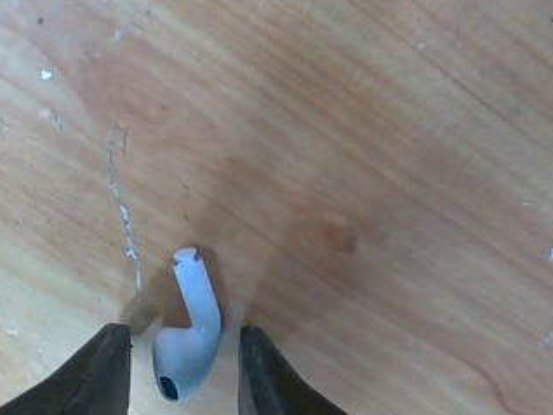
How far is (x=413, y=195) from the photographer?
13.2 cm

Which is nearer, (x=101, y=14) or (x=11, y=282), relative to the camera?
(x=101, y=14)

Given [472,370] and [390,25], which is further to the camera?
[472,370]

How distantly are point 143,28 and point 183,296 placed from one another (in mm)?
56

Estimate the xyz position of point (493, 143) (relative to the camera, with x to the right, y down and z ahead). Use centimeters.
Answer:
(3.9, -1.1, 12.7)

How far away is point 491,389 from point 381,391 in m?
0.024

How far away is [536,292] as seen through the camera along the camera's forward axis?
0.462 feet

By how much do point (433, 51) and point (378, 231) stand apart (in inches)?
1.41

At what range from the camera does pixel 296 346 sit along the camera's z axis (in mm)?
149

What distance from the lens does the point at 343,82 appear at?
122 millimetres

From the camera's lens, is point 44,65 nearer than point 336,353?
Yes

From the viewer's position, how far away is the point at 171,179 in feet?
0.432

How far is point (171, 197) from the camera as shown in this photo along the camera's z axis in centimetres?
13.3

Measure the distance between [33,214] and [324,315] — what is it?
0.212 feet

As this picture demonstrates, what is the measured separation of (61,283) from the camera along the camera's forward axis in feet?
0.472

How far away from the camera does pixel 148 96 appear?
12.4 cm

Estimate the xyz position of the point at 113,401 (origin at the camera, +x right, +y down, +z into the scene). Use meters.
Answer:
(-0.032, 0.038, 0.128)

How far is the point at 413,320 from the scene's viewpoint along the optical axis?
14.5cm

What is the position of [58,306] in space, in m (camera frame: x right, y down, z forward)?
(-0.049, 0.022, 0.147)

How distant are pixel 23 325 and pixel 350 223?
7.8 centimetres

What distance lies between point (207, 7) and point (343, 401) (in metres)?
0.092
